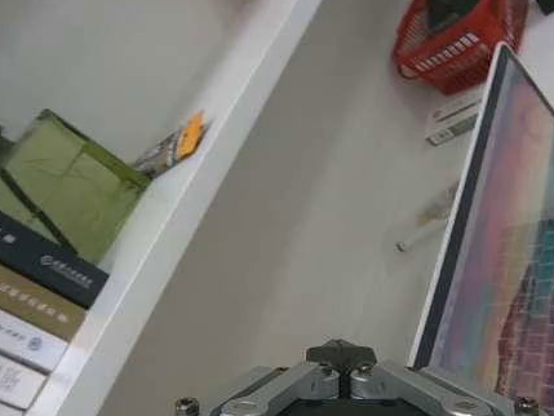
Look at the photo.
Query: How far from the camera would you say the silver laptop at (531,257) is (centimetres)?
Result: Approximately 34.6 centimetres.
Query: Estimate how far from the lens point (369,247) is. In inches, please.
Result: Maybe 27.9 inches.
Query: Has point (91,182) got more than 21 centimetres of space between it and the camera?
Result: Yes.
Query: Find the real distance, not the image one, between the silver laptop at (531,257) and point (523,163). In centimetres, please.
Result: Approximately 7.0 centimetres.
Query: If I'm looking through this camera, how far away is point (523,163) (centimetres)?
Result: Roughly 36.3 centimetres.
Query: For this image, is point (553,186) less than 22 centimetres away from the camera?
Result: No.
